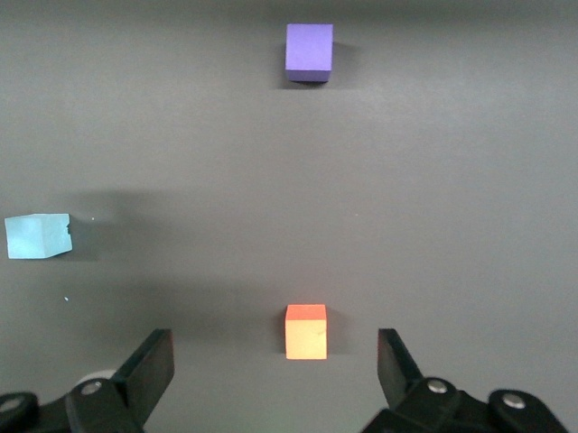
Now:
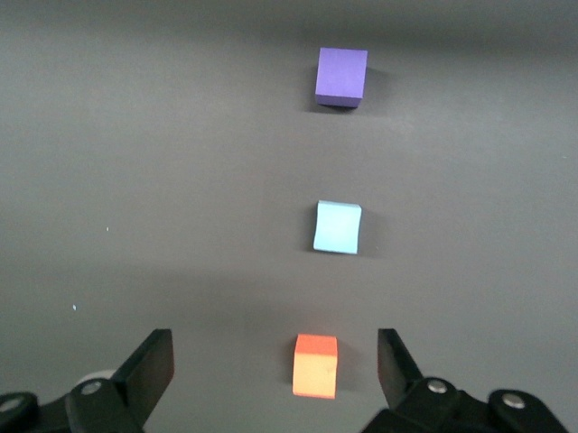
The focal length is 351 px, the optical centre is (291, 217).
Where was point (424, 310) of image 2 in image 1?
[405, 271]
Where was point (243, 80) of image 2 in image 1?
[215, 62]
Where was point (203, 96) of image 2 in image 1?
[177, 81]
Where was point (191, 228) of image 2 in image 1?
[175, 211]
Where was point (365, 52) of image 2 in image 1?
[330, 26]
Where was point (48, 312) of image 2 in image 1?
[40, 306]
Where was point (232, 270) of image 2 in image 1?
[219, 248]
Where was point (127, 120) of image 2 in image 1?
[104, 109]
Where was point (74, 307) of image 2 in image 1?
[66, 298]
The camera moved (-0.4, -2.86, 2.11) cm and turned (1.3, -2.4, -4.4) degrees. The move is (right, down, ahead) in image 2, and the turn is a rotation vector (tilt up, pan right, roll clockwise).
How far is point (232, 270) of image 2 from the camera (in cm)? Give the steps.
Match in image 1: (219, 248)
Lens distortion: small
Corrected for the turn = (219, 248) rotated by (-1.3, 2.4, 4.4) degrees = (232, 251)
Shift in y = 251 - 270 = -19 px
Pixels from centre = 251 - 217 = 34 px
Depth = (focal length * move down - pixels from centre * move ahead) / shift = (351 * (-2.86) - 34 * 2.11) / (-19) = (-1003.86 - 71.74) / (-19) = -1075.6 / (-19) = 56.6 cm
